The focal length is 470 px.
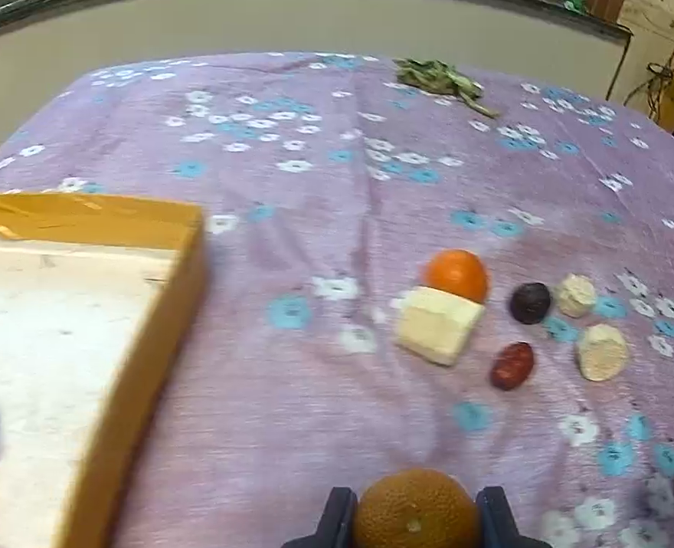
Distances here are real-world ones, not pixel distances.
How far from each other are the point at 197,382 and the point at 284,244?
102 mm

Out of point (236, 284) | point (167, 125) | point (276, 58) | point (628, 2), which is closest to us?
point (236, 284)

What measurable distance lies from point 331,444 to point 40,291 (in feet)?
0.67

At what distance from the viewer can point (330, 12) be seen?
3.673ft

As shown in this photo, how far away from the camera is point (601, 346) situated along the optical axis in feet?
0.70

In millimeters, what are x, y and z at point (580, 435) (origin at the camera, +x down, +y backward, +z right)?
(75, -195, 117)

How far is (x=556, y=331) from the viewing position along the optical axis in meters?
0.25

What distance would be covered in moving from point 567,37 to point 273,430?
1407 millimetres

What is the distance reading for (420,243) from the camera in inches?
11.74

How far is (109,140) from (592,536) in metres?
0.47

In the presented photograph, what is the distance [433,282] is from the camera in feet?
0.79

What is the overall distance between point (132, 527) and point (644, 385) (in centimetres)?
27.1

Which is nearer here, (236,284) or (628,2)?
(236,284)

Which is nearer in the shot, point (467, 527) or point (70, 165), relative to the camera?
point (467, 527)

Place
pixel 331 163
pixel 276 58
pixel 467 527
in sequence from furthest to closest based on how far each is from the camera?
pixel 276 58 → pixel 331 163 → pixel 467 527

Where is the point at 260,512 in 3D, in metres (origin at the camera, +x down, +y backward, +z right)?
(0.090, -0.165, -0.032)

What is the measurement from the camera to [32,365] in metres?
0.21

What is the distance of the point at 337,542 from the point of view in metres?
0.09

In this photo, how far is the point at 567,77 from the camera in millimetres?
1229

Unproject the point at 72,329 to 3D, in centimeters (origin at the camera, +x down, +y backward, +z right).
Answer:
(2.2, -23.1, -14.7)

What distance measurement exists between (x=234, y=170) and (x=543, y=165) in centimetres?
28.1

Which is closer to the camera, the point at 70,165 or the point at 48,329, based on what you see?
the point at 48,329

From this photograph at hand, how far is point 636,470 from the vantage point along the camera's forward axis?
179 mm
